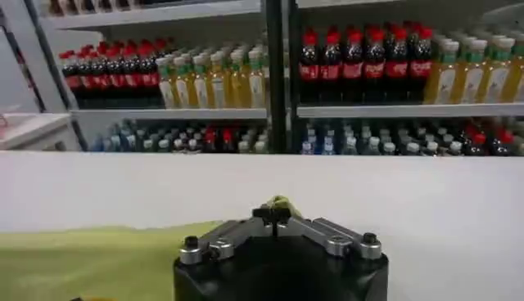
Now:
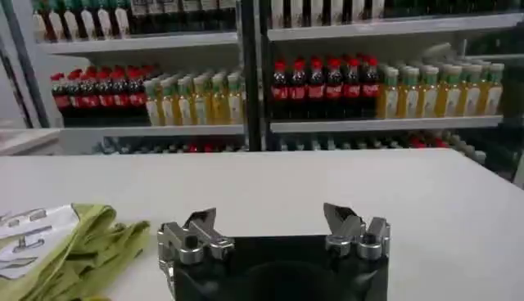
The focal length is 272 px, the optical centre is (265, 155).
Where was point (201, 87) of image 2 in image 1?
[219, 64]
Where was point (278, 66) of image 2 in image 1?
[308, 39]
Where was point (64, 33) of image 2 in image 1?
[70, 5]
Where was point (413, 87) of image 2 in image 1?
[476, 65]
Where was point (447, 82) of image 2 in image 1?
[522, 57]
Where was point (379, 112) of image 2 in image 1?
[429, 95]
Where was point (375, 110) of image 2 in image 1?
[424, 92]
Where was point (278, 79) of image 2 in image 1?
[308, 55]
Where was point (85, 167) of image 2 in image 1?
[80, 169]
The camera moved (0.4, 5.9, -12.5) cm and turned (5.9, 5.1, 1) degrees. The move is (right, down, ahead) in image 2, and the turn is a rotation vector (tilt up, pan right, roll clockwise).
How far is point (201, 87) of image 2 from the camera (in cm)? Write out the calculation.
Match in image 1: (219, 64)
Lens distortion: small
Corrected for the turn = (219, 64) rotated by (-5.9, -5.1, -1) degrees = (194, 94)
Parallax in x = 194 - 201 = -7 px, too small to triangulate
Depth by eye ≈ 112.8 cm
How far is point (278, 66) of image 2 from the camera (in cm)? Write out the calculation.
Match in image 1: (308, 39)
Lens distortion: small
Corrected for the turn = (308, 39) rotated by (-5.9, -5.1, -1) degrees = (281, 71)
Parallax in y = 71 - 66 = 5 px, too small to triangulate
Depth by eye ≈ 106.7 cm
